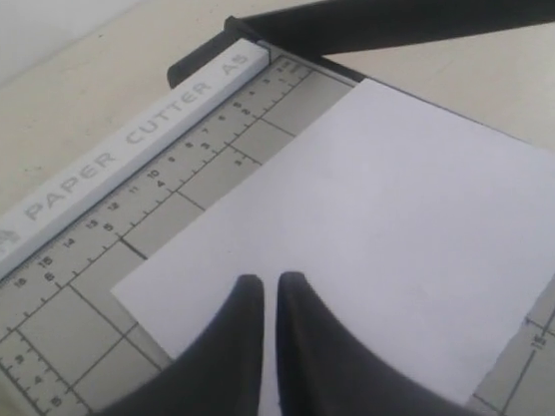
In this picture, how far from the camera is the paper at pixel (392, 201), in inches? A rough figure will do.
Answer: From the lens, the paper at pixel (392, 201) is about 7 inches away.
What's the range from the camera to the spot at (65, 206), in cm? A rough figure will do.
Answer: From the viewpoint of this photo, the spot at (65, 206) is 18 centimetres away.
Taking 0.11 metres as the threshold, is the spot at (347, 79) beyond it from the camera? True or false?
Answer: True
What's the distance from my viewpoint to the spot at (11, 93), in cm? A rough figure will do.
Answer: The spot at (11, 93) appears at a camera distance of 29 centimetres.
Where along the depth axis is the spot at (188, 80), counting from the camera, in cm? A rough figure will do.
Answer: In this image, the depth of the spot at (188, 80) is roughly 22 centimetres.
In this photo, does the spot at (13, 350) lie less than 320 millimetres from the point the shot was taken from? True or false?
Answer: True
